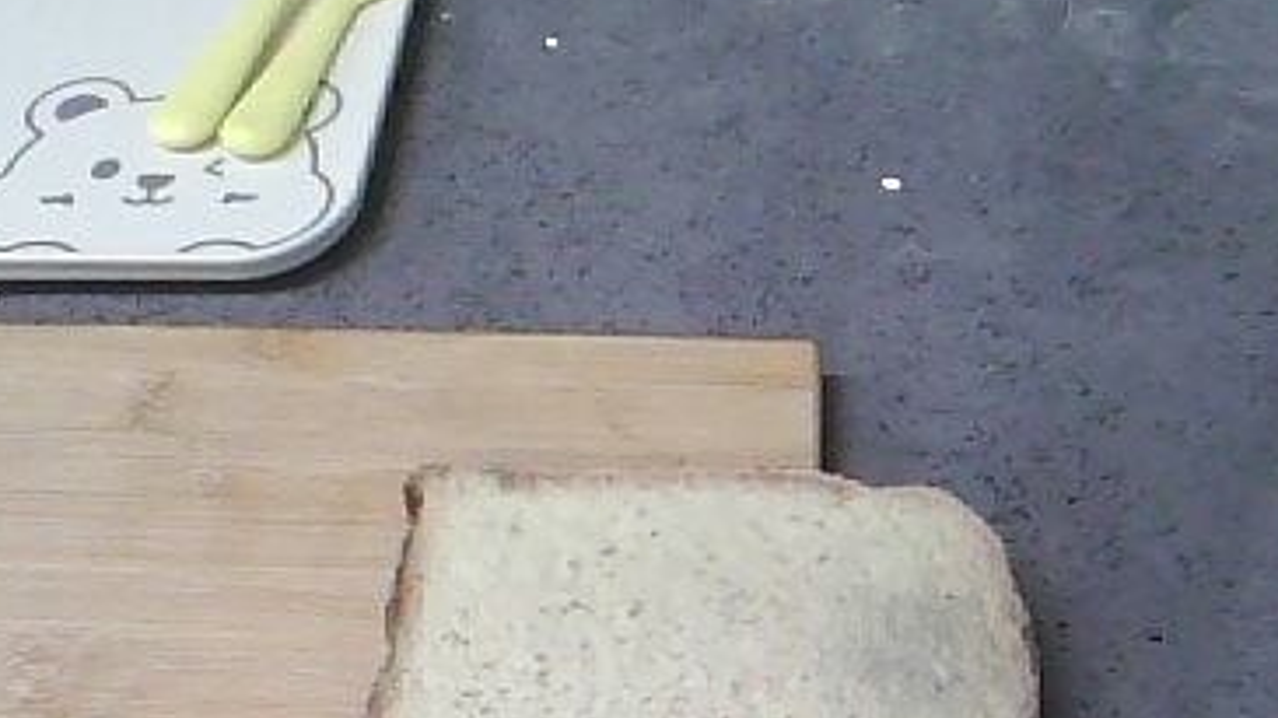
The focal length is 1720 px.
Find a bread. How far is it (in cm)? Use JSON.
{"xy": [772, 674], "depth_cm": 35.6}
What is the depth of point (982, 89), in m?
0.547
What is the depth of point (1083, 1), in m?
0.578
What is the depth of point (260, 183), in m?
0.526
